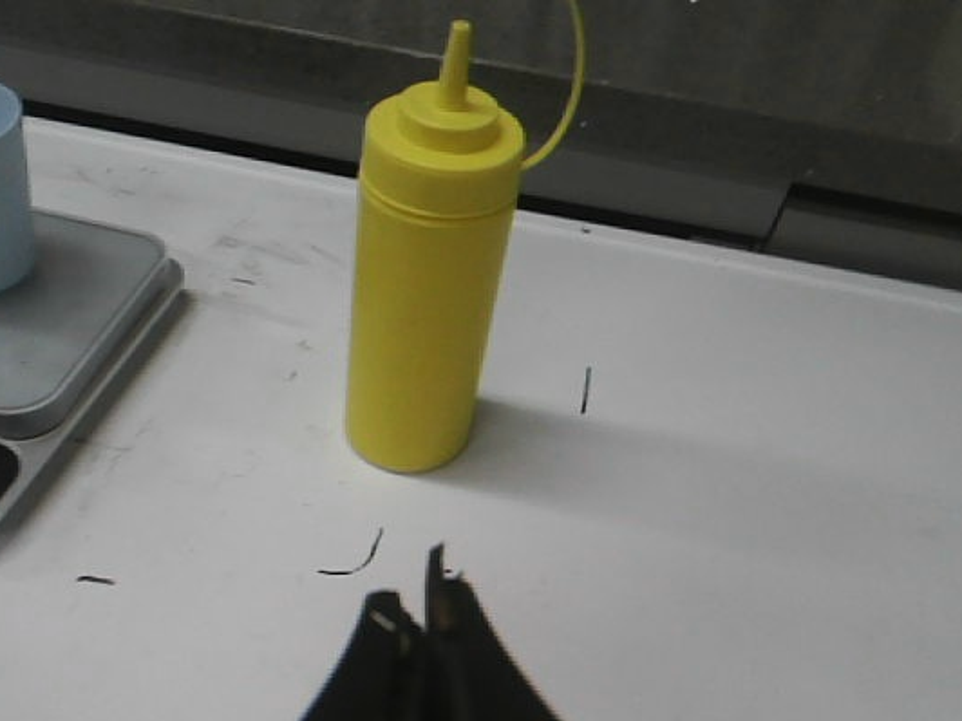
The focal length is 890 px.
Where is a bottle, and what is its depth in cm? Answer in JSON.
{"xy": [440, 170], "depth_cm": 30.8}
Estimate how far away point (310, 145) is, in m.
0.610
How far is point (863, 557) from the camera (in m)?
0.416
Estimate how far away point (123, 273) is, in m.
0.464
